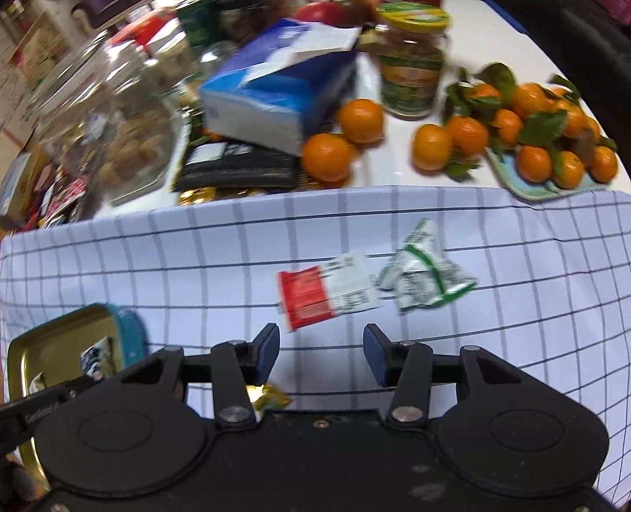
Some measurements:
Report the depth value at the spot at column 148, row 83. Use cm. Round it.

26

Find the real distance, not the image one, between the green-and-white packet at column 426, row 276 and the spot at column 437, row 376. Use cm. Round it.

12

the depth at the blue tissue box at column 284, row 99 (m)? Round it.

0.20

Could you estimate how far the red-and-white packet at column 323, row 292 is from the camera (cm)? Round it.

22

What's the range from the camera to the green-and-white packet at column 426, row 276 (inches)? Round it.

8

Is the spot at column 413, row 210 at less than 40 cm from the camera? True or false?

True.

